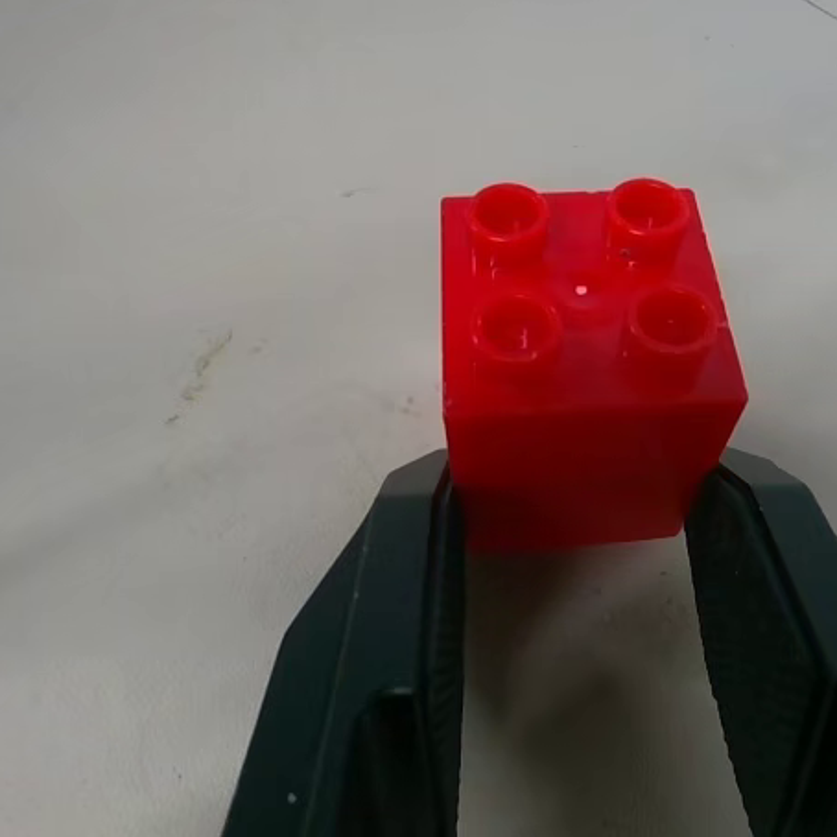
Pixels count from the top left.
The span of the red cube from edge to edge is 3.1 cm.
